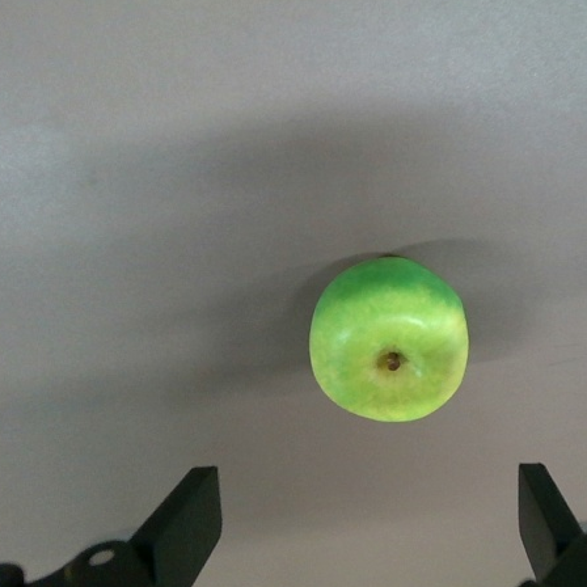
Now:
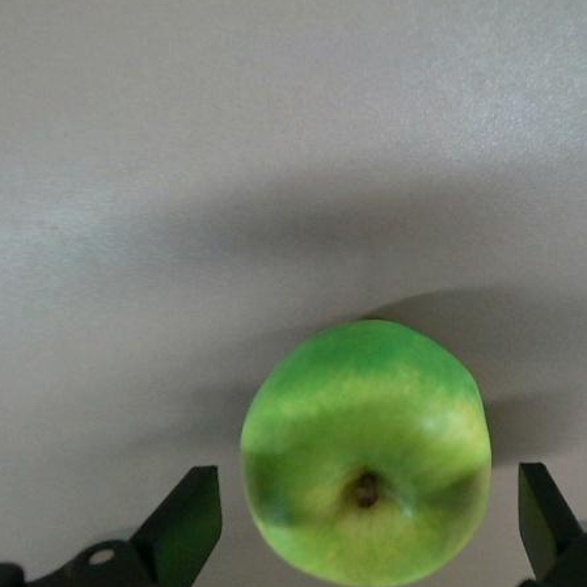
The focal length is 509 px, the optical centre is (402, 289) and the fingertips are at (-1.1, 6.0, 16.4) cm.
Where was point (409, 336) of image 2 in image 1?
[420, 268]
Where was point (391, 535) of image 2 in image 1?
[406, 387]
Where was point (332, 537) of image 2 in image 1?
[371, 387]
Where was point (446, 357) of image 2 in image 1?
[443, 283]
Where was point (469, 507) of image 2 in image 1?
[455, 374]
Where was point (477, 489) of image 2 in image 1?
[459, 364]
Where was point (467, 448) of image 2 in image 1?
[456, 337]
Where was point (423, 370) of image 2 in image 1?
[431, 289]
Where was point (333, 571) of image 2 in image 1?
[369, 408]
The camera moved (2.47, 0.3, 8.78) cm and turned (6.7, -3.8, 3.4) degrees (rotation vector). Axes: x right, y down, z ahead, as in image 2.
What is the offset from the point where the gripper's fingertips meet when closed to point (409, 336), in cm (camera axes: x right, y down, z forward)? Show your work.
In image 1: (420, 268)
Lens distortion: small
Without the rotation = (420, 268) rotated by (-6.7, 3.8, -3.4) degrees = (455, 326)
Shift in x = 455 - 409 = 46 px
Pixels from centre = 455 - 402 = 53 px
Depth = (focal length * move right - pixels from centre * move ahead) / shift = (509 * 2.47 - 53 * 8.78) / 46 = (1257.23 - 465.34) / 46 = 791.89 / 46 = 17.2 cm
Right of the camera = (x - centre x) * depth / focal length = (409 - 402) * 17.2 / 509 = 0.2 cm
Down from the camera = (y - centre y) * depth / focal length = (336 - 289) * 17.2 / 509 = 1.6 cm
From the fingertips = (right, down, depth) - fingertips = (0.2, 1.6, 17.2) - (-1.1, 6.0, 16.4) = (1.3, -4.4, 0.8) cm
Between the fingers? no
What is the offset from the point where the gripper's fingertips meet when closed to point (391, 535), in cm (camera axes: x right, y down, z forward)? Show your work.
In image 1: (406, 387)
Lens distortion: small
Without the rotation = (406, 387) rotated by (-6.7, 3.8, -3.4) degrees = (448, 449)
Shift in y = 449 - 535 = -86 px
Pixels from centre = 449 - 289 = 160 px
Depth = (focal length * move down - pixels from centre * move ahead) / shift = (509 * 0.3 - 160 * 8.78) / (-86) = (152.7 - 1404.8) / (-86) = -1252.1 / (-86) = 14.6 cm
Right of the camera = (x - centre x) * depth / focal length = (391 - 402) * 14.6 / 509 = -0.3 cm
Down from the camera = (y - centre y) * depth / focal length = (535 - 289) * 14.6 / 509 = 7.1 cm
From the fingertips = (right, down, depth) - fingertips = (-0.3, 7.1, 14.6) - (-1.1, 6.0, 16.4) = (0.8, 1.1, -1.8) cm
Between the fingers? yes
